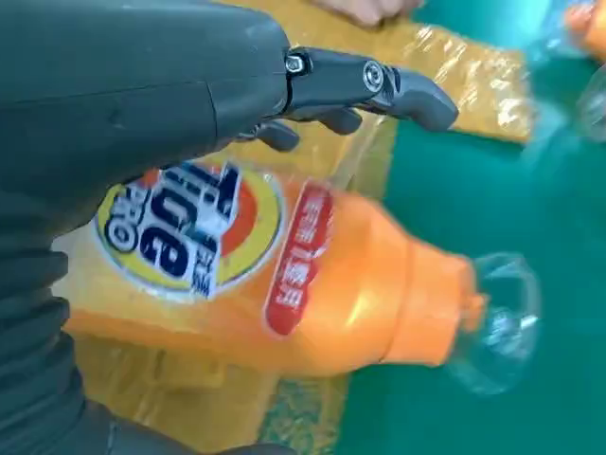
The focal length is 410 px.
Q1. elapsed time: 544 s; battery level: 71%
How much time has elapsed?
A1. The elapsed time is 544 s.

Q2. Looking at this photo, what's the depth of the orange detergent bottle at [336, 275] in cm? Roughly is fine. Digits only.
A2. 15

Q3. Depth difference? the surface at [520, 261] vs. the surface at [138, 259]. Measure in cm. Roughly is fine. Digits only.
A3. 7

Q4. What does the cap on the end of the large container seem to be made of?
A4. The cap seems to be made of clear plastic.

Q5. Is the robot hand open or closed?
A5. The robot hand looks open, with its fingers extended.

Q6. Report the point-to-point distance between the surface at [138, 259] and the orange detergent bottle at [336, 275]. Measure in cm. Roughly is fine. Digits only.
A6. 7

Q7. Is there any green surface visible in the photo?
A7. Yes, there is a green surface on the right side of the photo.

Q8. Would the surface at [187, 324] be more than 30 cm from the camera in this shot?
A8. no

